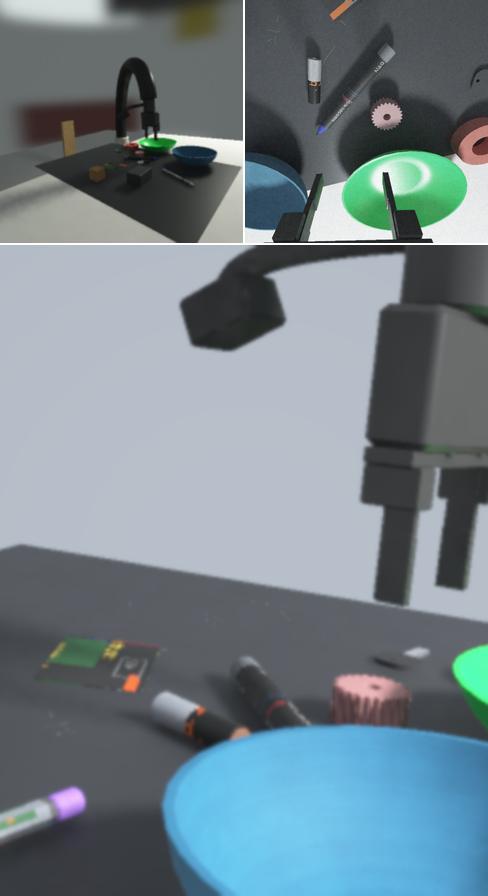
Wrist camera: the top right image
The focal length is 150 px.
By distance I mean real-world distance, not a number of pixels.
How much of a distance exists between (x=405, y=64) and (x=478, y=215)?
0.357m

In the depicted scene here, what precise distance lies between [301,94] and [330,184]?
0.551ft

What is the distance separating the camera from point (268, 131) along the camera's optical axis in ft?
0.668

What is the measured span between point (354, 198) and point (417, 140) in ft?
0.454

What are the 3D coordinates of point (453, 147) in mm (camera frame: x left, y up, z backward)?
(-127, -38, -216)

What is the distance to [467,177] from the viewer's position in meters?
0.258

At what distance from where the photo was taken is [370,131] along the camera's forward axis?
0.681 ft

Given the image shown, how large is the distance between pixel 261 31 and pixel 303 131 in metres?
0.124

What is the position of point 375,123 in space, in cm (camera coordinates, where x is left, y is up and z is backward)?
(-1.1, -0.3, -18.0)

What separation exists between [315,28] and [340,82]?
0.060 meters

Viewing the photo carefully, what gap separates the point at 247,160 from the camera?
0.168 m

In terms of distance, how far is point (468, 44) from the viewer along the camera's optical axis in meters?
0.158

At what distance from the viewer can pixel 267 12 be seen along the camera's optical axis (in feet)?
0.455

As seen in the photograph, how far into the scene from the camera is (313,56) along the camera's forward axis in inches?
6.25

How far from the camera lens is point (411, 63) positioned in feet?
0.542

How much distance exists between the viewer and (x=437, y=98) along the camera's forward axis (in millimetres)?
187

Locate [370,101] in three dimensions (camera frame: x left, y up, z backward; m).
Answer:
(-0.006, 0.026, -0.186)

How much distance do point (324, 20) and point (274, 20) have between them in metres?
0.050
